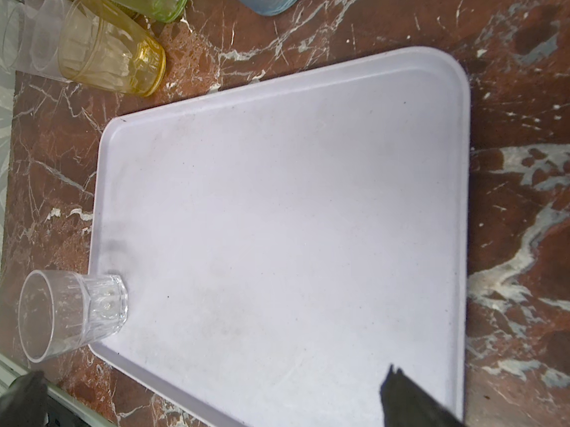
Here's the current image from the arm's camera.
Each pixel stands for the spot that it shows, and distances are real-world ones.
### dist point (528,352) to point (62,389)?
Point (62,389) lies at a distance from point (528,352) of about 508 mm.

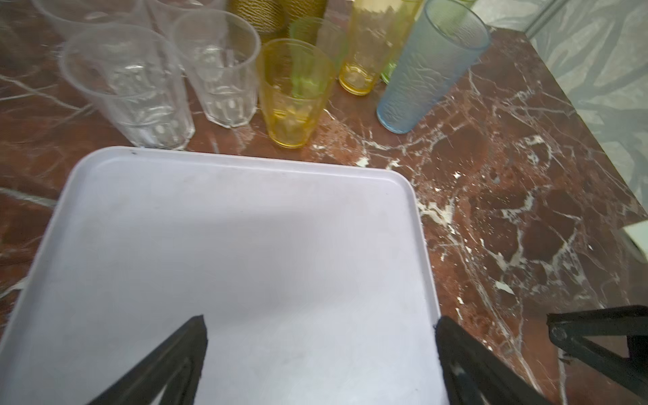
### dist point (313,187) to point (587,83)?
Point (587,83) lies at a distance from point (313,187) of about 726 mm.

